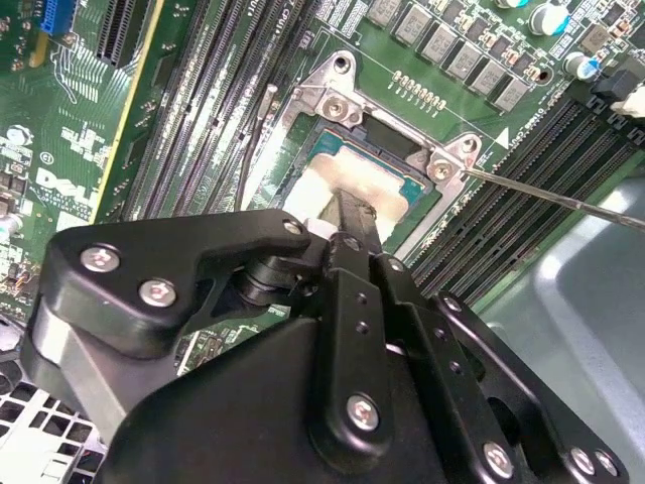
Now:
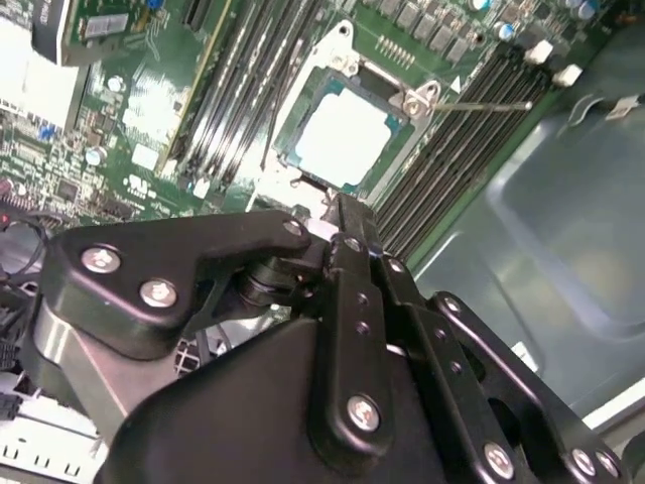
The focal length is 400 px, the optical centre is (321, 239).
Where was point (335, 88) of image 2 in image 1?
[329, 145]
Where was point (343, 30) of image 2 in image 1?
[340, 63]
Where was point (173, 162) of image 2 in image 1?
hidden
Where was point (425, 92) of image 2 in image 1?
[459, 148]
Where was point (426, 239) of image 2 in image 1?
hidden
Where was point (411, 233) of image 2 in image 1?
hidden
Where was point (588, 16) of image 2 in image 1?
out of view
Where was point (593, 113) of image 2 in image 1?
out of view
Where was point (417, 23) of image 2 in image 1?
[452, 54]
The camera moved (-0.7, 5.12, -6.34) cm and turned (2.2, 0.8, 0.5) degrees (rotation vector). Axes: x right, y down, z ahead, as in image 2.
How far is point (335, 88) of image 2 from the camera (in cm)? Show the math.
Same point in image 1: (329, 145)
Lens distortion: small
With the camera's turn undone = (329, 145) rotated by (-2.2, -0.8, -0.5) degrees = (323, 161)
Shift in y = 161 - 88 = 73 px
Pixels from centre = 161 - 239 = -78 px
Depth = (focal length * move down - pixels from centre * move ahead) / shift = (400 * 5.12 - (-78) * (-6.34)) / 73 = (2048 - 494.52) / 73 = 1553.48 / 73 = 21.3 cm
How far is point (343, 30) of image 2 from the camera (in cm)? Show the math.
Same point in image 1: (340, 63)
Lens distortion: small
With the camera's turn undone = (340, 63) rotated by (-2.2, -0.8, -0.5) degrees = (333, 81)
Shift in y = 81 - 30 = 51 px
Pixels from centre = 81 - 239 = -158 px
Depth = (focal length * move down - pixels from centre * move ahead) / shift = (400 * 5.12 - (-158) * (-6.34)) / 51 = (2048 - 1001.72) / 51 = 1046.28 / 51 = 20.5 cm
